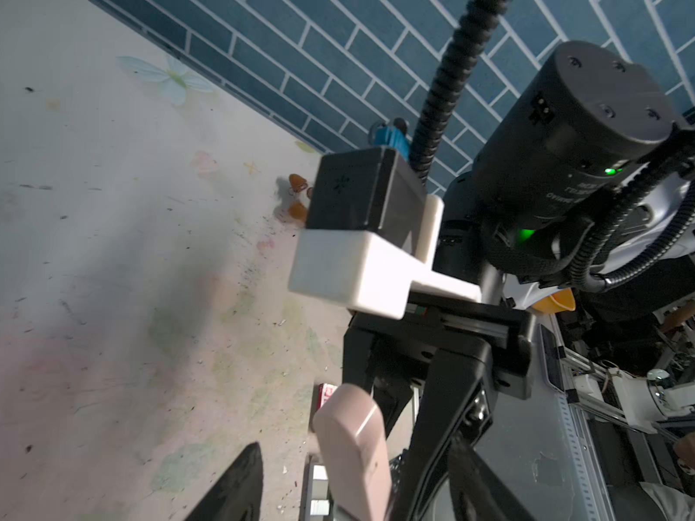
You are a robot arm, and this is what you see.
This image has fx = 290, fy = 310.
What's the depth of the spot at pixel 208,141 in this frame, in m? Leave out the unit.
0.427
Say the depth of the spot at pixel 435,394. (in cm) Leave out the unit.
12.2
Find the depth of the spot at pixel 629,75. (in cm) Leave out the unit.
12.3
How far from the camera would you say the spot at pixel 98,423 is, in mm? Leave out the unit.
236
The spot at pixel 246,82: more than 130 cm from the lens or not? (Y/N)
N.
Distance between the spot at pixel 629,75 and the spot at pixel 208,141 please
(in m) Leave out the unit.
0.441
